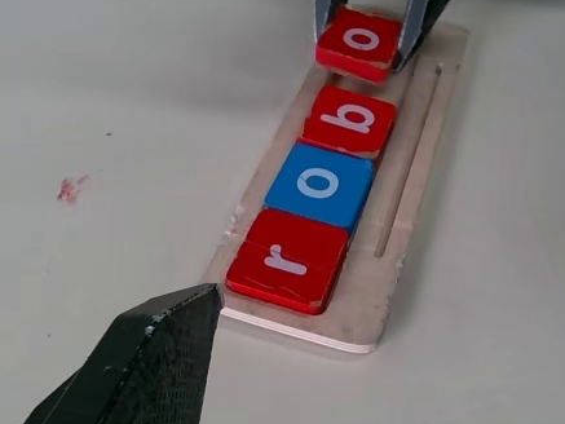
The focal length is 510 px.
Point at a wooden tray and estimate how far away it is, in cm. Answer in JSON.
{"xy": [349, 326], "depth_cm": 16.1}
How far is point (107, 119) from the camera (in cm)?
20.6
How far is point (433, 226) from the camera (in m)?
0.187
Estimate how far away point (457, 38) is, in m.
0.237
